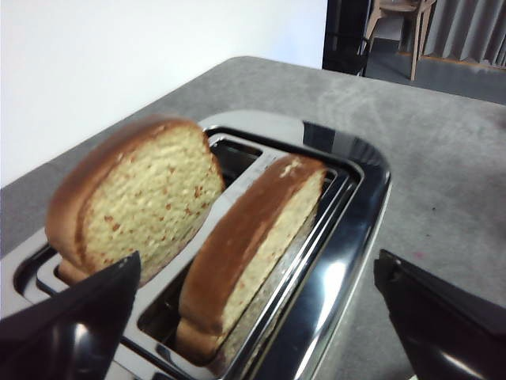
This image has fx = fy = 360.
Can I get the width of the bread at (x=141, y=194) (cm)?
approximately 6.5 cm

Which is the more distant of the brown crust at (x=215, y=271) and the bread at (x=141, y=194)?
the bread

